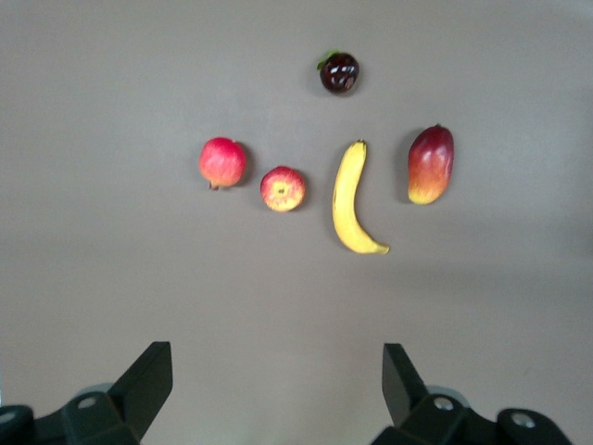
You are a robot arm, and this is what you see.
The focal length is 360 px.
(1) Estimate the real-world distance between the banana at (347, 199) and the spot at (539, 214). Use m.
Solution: The banana at (347, 199) and the spot at (539, 214) are 0.317 m apart.
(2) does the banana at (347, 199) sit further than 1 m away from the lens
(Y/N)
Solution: N
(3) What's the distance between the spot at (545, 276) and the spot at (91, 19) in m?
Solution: The spot at (545, 276) and the spot at (91, 19) are 0.901 m apart.
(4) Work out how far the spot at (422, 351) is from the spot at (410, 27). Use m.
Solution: Between the spot at (422, 351) and the spot at (410, 27), the distance is 0.550 m.
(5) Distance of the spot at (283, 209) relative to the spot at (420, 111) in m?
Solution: distance from the spot at (420, 111) to the spot at (283, 209) is roughly 0.274 m
